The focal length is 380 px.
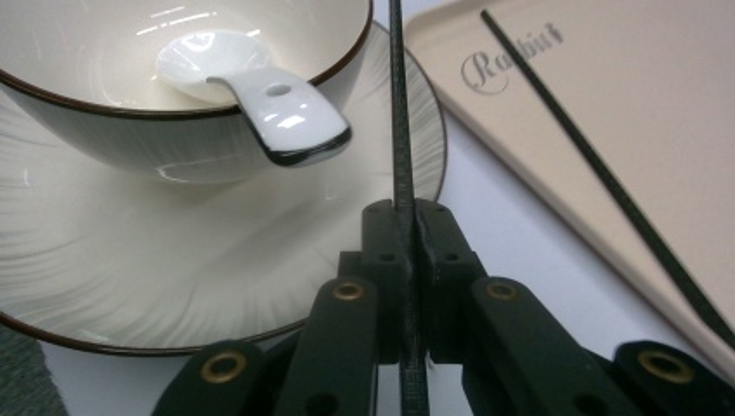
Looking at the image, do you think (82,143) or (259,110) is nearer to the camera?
(259,110)

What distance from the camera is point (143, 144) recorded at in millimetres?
95

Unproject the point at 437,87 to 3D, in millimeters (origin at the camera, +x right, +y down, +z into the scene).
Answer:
(38, -66, 206)

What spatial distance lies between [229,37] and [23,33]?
0.214 ft

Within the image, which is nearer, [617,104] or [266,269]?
[266,269]

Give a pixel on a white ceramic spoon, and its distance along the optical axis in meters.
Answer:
(260, 96), 0.080 meters

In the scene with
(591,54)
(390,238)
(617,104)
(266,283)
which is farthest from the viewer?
(591,54)

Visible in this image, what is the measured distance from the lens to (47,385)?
0.380 feet

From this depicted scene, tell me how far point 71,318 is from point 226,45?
0.368 feet

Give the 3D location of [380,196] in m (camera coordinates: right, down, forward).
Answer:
(0.005, -0.005, 0.160)

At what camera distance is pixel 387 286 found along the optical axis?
0.255 ft

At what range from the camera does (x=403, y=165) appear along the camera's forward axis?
11.7cm

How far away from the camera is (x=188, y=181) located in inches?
4.69

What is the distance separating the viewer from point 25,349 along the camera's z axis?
0.389ft

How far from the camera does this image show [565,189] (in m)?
0.189

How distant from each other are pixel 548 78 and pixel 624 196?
0.086 metres

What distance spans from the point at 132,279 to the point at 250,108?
0.090 m

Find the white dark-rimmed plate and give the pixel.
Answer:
(111, 286)

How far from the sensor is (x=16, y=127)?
0.147 meters
